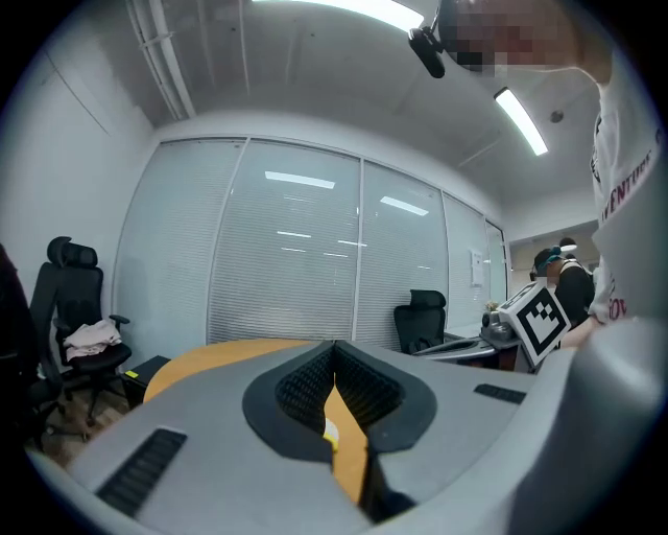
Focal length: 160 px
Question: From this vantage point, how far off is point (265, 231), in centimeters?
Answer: 109.3

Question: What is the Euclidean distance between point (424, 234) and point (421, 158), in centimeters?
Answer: 109.9

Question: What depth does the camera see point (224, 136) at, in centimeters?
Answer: 106.3

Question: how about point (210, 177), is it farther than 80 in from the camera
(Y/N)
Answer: N

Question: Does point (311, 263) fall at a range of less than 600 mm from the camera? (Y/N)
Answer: N

